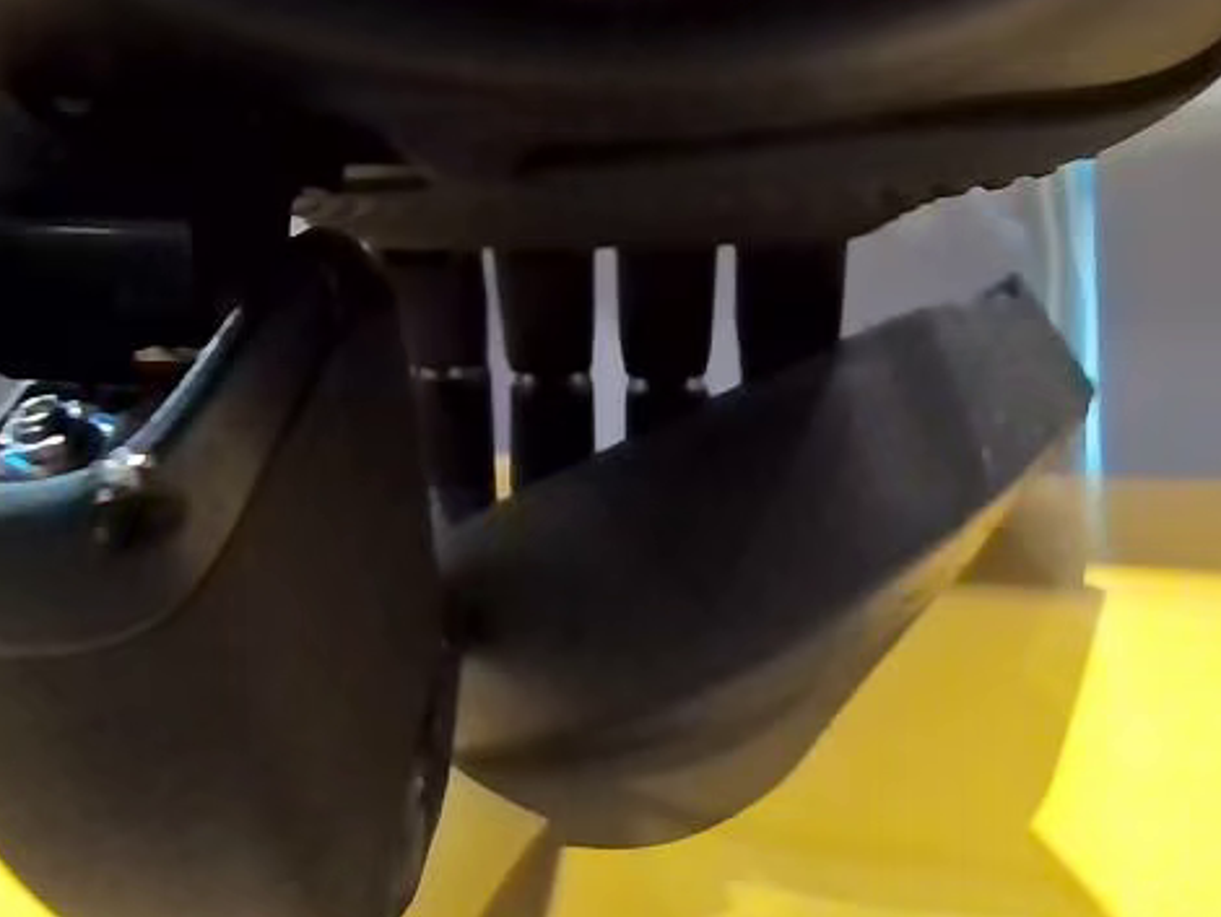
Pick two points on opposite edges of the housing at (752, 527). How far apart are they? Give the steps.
Physical span ≈ 3.6 cm
Opposite edges: (698, 413), (839, 708)
Span in the image = √((839 − 698)² + (708 − 413)²) = 327 px
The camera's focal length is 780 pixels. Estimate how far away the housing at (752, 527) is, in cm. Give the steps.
Distance = focal length × physical span ÷ span in the image = 780 × 3.6 ÷ 327 = 8.6 cm
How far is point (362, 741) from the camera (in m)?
0.07
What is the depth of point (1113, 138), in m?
0.07
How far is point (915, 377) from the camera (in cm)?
9.4
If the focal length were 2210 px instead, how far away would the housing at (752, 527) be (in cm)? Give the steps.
Distance = focal length × physical span ÷ span in the image = 2210 × 3.6 ÷ 327 = 24.3 cm
